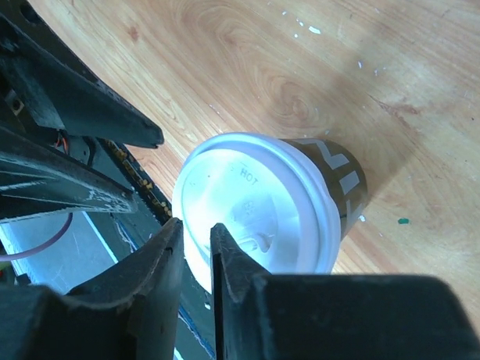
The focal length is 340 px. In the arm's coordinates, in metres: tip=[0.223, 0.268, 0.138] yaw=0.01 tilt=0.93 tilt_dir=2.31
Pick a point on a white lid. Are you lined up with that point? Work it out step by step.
White lid: pixel (250, 185)
Going straight down, the gripper lands at: (317, 180)
Offset right in the picture: about 0.017 m, after correcting for the viewing angle (in raw pixels, the point is left of the landing spot)
Offset up in the picture: about 0.019 m
Picture right, in the arm's axes = (cos(yaw), sin(yaw)) = (cos(0.01), sin(0.01)) = (1.000, 0.010)
Picture up, in the arm's axes = (-sin(yaw), cos(yaw)) = (-0.010, 1.000)
Move = offset right * picture right + offset up * picture up = 0.017 * (1.000, 0.010) + 0.019 * (-0.010, 1.000) = (0.017, 0.019) m
Goal = tip + move = (0.223, 0.268) + (0.017, 0.019) = (0.240, 0.287) m
Distance to move = sqrt(0.017^2 + 0.019^2) = 0.025 m
Lined up (within 0.02 m)? 0.025 >= 0.02, so no
